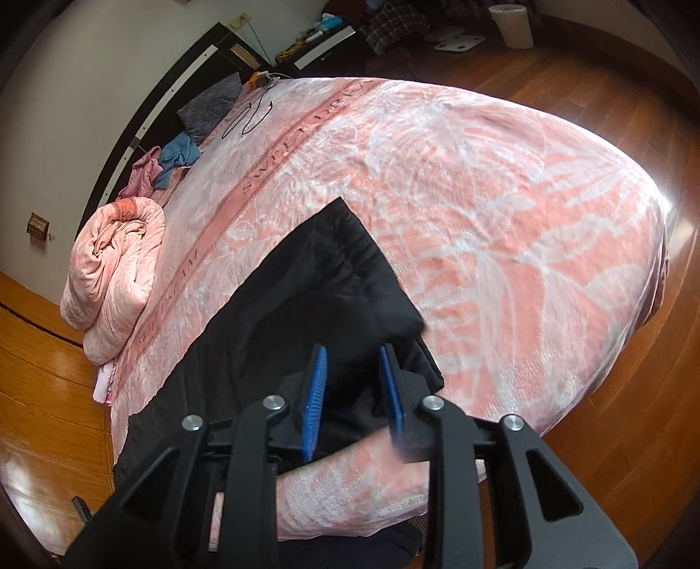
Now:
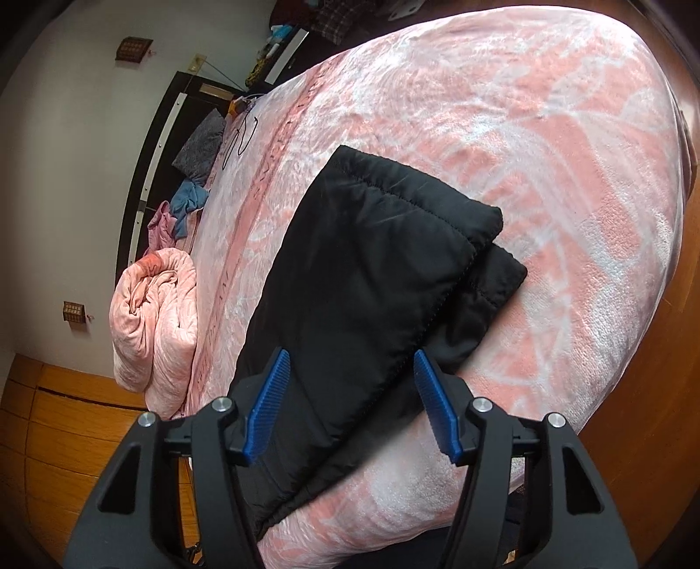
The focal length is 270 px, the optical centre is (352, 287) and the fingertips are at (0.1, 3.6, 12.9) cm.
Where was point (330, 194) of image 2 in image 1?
[314, 248]
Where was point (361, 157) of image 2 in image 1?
[350, 221]
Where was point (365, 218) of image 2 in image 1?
[328, 288]
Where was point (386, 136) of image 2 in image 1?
[382, 204]
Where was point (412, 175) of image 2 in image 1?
[380, 266]
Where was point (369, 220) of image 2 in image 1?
[329, 291]
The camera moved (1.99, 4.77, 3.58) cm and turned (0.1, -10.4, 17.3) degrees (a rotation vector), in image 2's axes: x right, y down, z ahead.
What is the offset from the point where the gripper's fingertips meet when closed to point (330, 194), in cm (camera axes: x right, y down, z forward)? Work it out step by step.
In image 1: (314, 248)
Lens distortion: small
Corrected for the turn = (314, 248) rotated by (-0.1, 10.4, -17.3) degrees = (353, 255)
Parallax in y = 255 − 194 = 61 px
Pixels from centre = 255 − 287 = -32 px
Depth = (focal length × move down − pixels from centre × move ahead) / parallax = (270 × 4.77 − (-32) × 3.58) / 61 = (1287.9 − (-114.56)) / 61 = 1402.46 / 61 = 23.0 cm
Right of the camera ≈ -1.9 cm
Down from the camera ≈ -8.3 cm
From the fingertips = (right, down, depth) − fingertips = (-1.9, -8.3, 23.0) − (0.1, 3.6, 12.9) = (-2.0, -11.9, 10.1) cm
Would closing now pinch that exact spot? no
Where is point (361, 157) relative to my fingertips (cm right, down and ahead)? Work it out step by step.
In image 1: (350, 221)
Lens distortion: too large to triangulate
Estimated depth ≈ 20.5 cm
Right of the camera ≈ 0.7 cm
Down from the camera ≈ -10.8 cm
From the fingertips = (right, down, depth) − fingertips = (0.7, -10.8, 20.5) − (0.1, 3.6, 12.9) = (0.6, -14.4, 7.6) cm
Would closing now pinch that exact spot? no
